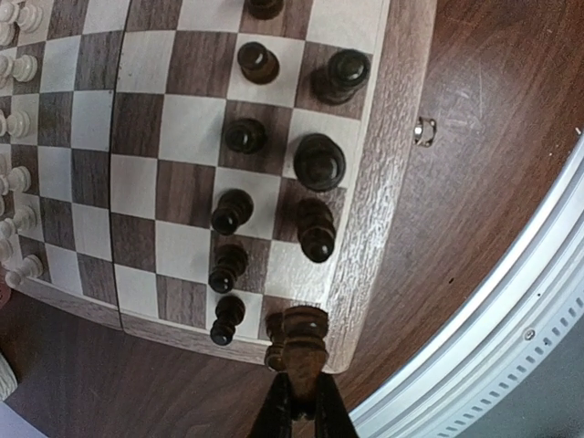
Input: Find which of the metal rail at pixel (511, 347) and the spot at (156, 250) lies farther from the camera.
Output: the metal rail at pixel (511, 347)
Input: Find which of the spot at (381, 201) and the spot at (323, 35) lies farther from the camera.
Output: the spot at (381, 201)
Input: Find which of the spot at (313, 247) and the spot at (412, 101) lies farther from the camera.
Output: the spot at (412, 101)
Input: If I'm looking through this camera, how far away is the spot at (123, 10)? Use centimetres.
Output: 10.7 cm
